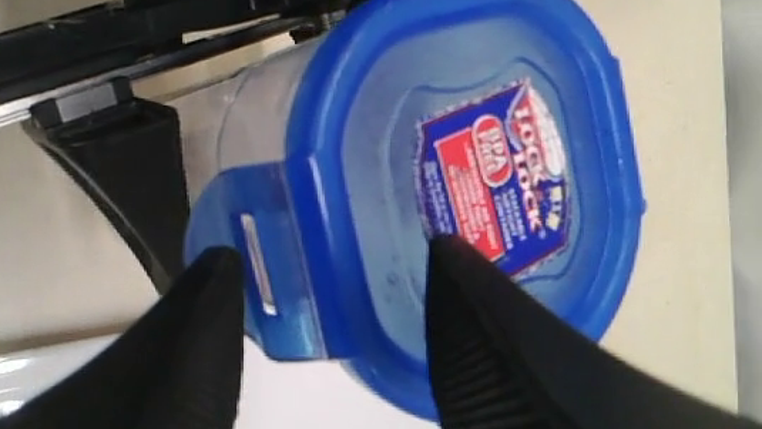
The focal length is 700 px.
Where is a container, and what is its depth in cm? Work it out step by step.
Pixel: (459, 109)
Edges: (273, 357), (580, 11)
Apparent span = √((580 − 273)² + (357 − 11)²) = 463 px
Physical span ≈ 8.2 cm
Distance from the camera = focal length × physical span ÷ apparent span = 700 × 8.2 ÷ 463 = 12.4 cm
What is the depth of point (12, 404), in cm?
23.5
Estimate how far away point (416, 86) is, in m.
0.118
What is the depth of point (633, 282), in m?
0.390
